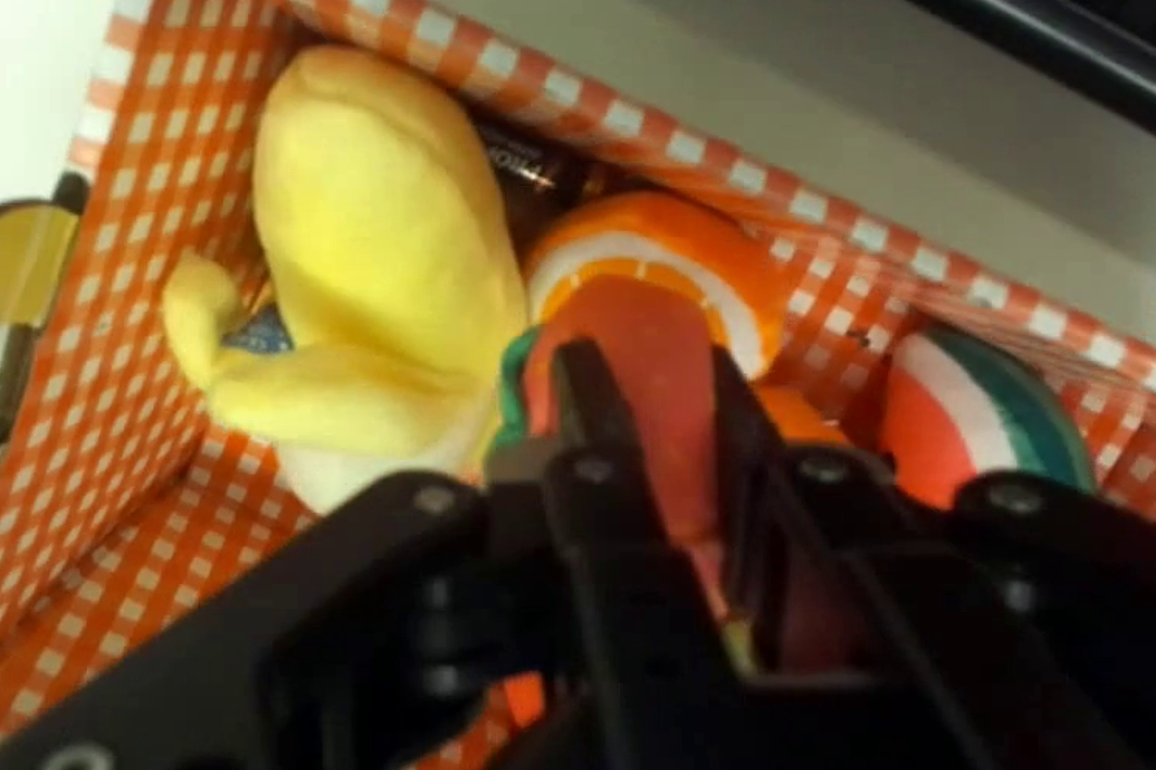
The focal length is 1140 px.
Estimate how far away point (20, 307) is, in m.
0.18
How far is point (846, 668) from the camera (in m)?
0.10
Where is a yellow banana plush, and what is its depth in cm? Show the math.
Position in the image: (377, 199)
Endpoints: (277, 444), (461, 110)
Span in the image = sqrt((461 - 277)^2 + (444 - 110)^2) = 381 px
True span ≈ 7.0 cm
Distance from the camera = focal length * true span / span in the image = 1140 * 7.0 / 381 = 20.9 cm
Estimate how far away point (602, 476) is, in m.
0.12
